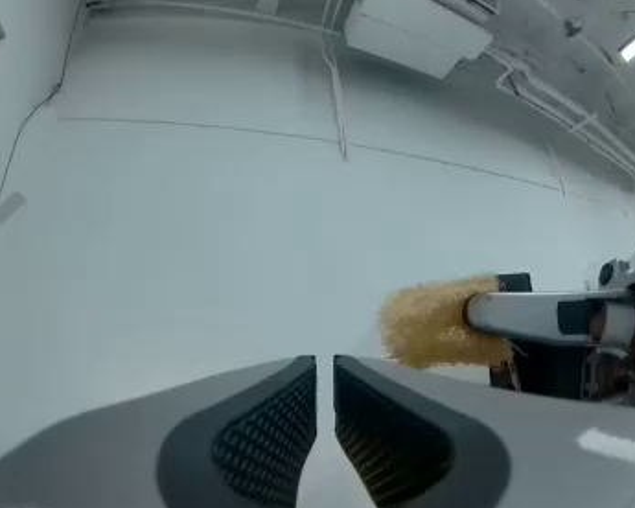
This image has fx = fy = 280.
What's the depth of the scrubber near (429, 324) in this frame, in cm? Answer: 18.3 centimetres
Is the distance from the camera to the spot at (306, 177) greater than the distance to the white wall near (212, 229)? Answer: Yes
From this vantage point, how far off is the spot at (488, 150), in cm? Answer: 197.6 centimetres
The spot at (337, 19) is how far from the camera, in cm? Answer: 162.5 centimetres
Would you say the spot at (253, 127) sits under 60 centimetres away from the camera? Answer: No
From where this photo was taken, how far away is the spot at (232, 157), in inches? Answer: 53.1 inches
